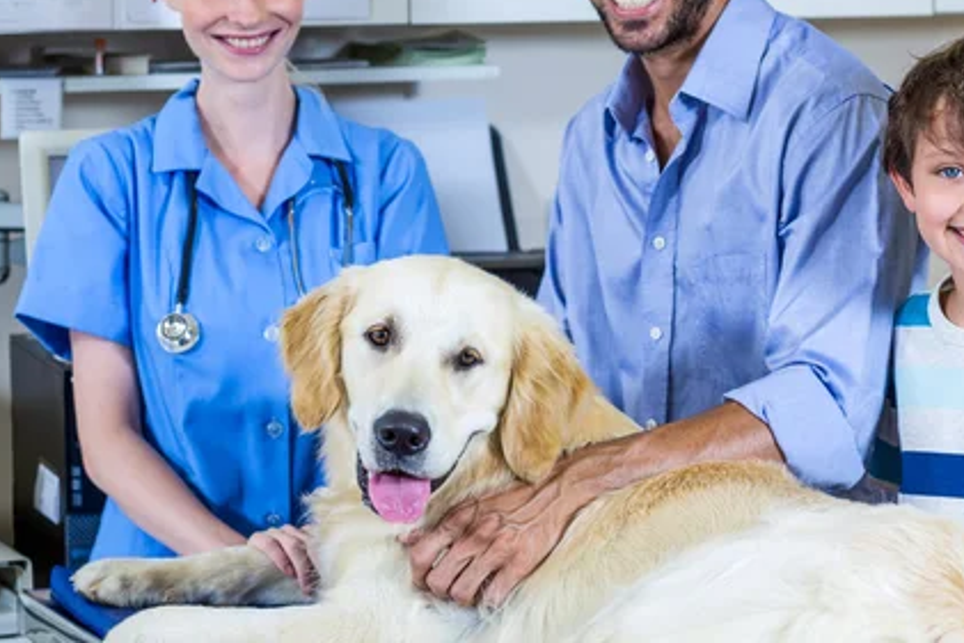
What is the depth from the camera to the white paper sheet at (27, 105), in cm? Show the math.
Edges: (0, 108), (62, 108)
Actual size across the view ≈ 9.9 cm
Size in pixels = 62 − 0 = 62 px
Focal length ≈ 1960 px
Distance from the camera = focal length × actual size ÷ size in pixels = 1960 × 9.9 ÷ 62 = 313.0 cm
